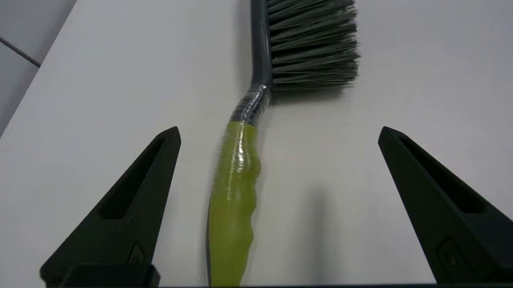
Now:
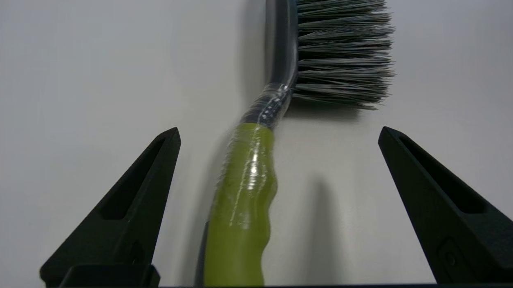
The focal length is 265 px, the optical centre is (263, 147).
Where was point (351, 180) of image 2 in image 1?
[331, 154]
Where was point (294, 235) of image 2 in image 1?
[281, 203]
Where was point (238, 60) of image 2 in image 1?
[233, 57]
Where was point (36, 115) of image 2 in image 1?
[94, 130]
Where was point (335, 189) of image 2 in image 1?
[316, 163]
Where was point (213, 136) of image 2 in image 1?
[215, 129]
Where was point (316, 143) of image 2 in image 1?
[301, 124]
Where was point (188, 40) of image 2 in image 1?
[190, 46]
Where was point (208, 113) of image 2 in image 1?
[211, 110]
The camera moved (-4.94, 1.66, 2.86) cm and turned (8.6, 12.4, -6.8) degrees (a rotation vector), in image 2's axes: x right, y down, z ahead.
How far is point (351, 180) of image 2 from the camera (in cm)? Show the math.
In image 1: (331, 154)
Lens distortion: small
With the camera's turn undone = (331, 154) rotated by (-8.6, -12.4, 6.8) degrees = (269, 198)
Shift in x = 269 − 351 = -82 px
Pixels from centre = 269 − 263 = 6 px
Depth = (focal length × move right − pixels from centre × move ahead) ÷ shift = (265 × (-4.94) − 6 × 2.86) ÷ (-82) = (-1309.1 − 17.16) ÷ (-82) = -1326.26 ÷ (-82) = 16.2 cm
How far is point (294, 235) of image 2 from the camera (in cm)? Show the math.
In image 1: (281, 203)
Lens distortion: small
With the camera's turn undone = (281, 203) rotated by (-8.6, -12.4, 6.8) degrees = (213, 246)
Shift in x = 213 − 294 = -81 px
Pixels from centre = 213 − 263 = -50 px
Depth = (focal length × move right − pixels from centre × move ahead) ÷ shift = (265 × (-4.94) − (-50) × 2.86) ÷ (-81) = (-1309.1 − (-143)) ÷ (-81) = -1166.1 ÷ (-81) = 14.4 cm
